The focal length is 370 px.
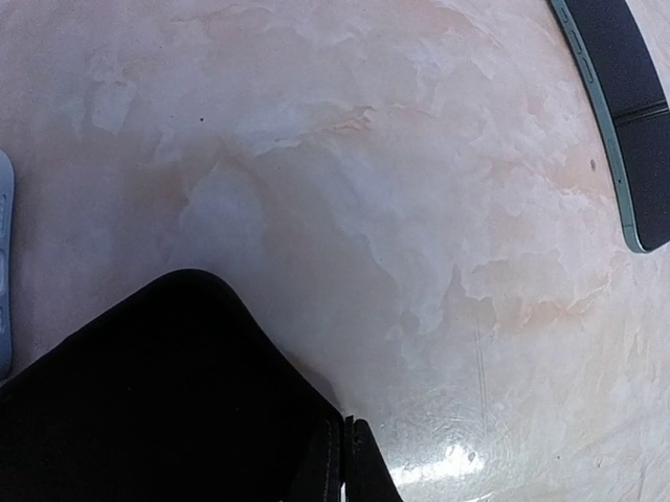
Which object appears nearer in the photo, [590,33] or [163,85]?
[163,85]

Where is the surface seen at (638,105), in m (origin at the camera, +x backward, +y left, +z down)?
(-0.126, -0.145, -0.070)

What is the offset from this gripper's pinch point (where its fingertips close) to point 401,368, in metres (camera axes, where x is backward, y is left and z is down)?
(-0.011, -0.018, -0.016)

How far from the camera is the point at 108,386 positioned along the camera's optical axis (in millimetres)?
85

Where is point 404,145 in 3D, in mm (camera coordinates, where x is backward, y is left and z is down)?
(-107, -21, -32)

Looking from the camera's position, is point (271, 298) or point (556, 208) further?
point (556, 208)

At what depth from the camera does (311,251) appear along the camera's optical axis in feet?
0.33

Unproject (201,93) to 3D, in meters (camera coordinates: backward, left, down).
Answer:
(-0.095, 0.039, -0.046)

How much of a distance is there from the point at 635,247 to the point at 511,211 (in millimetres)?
75

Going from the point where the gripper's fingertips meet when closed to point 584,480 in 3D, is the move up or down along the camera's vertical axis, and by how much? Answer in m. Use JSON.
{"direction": "down", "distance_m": 0.057}

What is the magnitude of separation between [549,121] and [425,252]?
3.01 inches

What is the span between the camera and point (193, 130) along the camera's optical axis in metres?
0.10

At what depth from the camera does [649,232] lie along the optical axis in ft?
0.41

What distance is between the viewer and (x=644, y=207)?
0.12 metres

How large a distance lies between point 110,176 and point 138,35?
4.7 centimetres

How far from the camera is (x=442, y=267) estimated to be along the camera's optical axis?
108 millimetres

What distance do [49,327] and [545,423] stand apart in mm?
174

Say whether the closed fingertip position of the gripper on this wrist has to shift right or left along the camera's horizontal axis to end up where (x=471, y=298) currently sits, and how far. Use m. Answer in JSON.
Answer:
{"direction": "right", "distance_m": 0.041}

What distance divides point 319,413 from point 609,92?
0.17 m

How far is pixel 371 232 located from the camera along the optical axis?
10.4 centimetres

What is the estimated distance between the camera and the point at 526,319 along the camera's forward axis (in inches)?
4.52

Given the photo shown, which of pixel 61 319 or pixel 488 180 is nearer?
pixel 61 319

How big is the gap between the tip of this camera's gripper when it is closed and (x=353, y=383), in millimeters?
15

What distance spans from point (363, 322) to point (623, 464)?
173 millimetres

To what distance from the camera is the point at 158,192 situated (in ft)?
0.30
